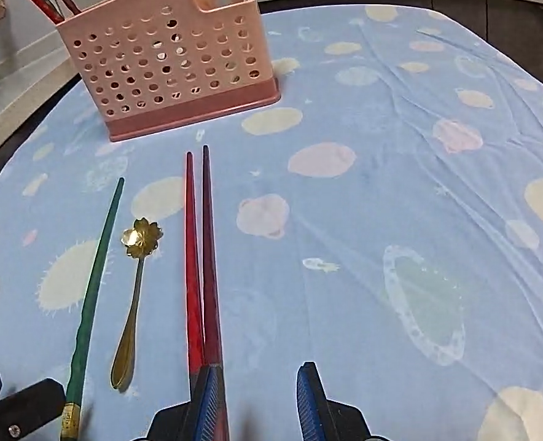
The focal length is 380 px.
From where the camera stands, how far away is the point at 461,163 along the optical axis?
0.244 meters

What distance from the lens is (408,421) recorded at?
0.133 meters

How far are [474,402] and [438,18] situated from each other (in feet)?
1.923

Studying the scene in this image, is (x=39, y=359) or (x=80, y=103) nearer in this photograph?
(x=39, y=359)

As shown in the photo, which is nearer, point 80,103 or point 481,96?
point 481,96

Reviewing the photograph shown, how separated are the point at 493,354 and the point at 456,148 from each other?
162 mm

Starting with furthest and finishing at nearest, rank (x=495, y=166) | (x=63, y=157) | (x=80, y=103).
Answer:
(x=80, y=103), (x=63, y=157), (x=495, y=166)

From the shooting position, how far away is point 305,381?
4.14 inches

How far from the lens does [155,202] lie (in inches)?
10.90

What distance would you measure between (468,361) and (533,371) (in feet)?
0.111

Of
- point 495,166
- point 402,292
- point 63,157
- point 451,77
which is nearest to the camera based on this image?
point 402,292

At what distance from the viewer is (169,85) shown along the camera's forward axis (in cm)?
33.9

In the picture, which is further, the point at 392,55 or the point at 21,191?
the point at 392,55

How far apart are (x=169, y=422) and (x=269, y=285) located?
121 mm

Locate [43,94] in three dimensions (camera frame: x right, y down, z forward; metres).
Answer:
(-0.389, -0.237, 0.555)

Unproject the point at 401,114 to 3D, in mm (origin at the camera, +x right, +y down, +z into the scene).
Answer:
(108, -92, 300)

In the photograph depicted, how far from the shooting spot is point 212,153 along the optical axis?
308mm

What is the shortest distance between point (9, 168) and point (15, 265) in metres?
0.236

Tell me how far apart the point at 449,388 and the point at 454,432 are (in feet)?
0.066

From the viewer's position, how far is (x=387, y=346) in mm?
160

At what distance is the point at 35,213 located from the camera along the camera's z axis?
1.035 feet

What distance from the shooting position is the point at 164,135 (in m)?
0.357

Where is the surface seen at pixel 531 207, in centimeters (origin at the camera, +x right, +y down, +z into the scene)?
(16.6, -1.6, 20.4)
